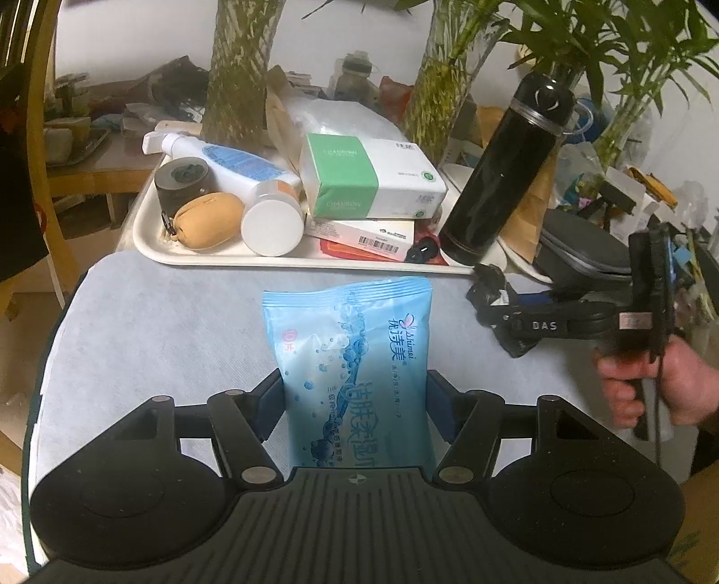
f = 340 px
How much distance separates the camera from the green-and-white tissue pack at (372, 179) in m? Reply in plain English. The camera sees the green-and-white tissue pack at (372, 179) at a depth of 0.29 meters.
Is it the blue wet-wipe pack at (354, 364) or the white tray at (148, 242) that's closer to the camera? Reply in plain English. Comparing how far the blue wet-wipe pack at (354, 364) and the white tray at (148, 242) are from the camera, the nearer is the blue wet-wipe pack.
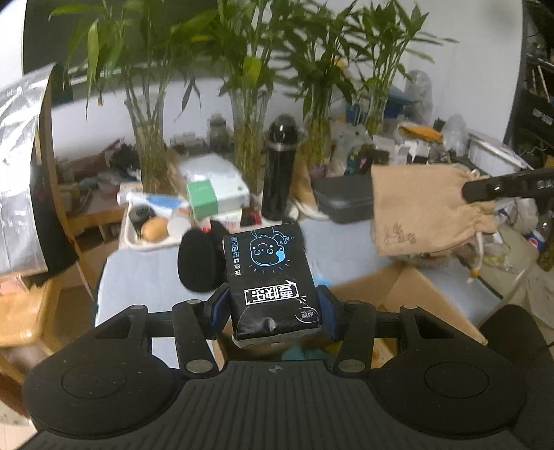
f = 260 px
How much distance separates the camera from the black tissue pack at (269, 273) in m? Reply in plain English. The camera sees the black tissue pack at (269, 273) at a depth of 0.14 meters.
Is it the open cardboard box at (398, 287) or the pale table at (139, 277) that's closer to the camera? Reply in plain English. Comparing how far the open cardboard box at (398, 287) and the pale table at (139, 277) are from the camera, the nearer is the open cardboard box.
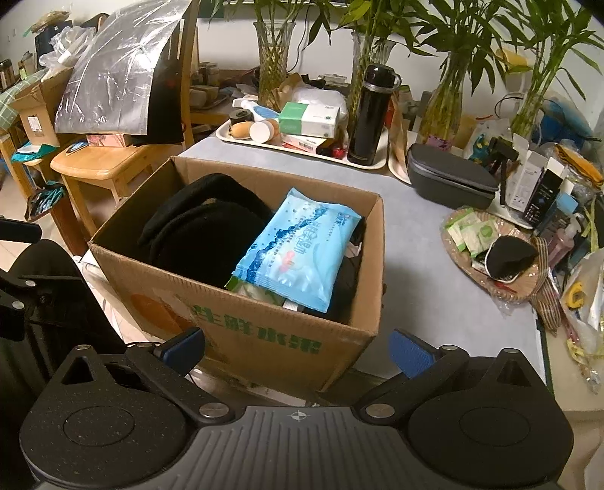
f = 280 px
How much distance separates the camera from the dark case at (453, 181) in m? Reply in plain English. The camera sees the dark case at (453, 181) at a depth of 0.50 meters.
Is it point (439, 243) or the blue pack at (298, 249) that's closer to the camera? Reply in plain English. Comparing how far point (439, 243) and the blue pack at (298, 249) are from the camera, the nearer is the blue pack at (298, 249).
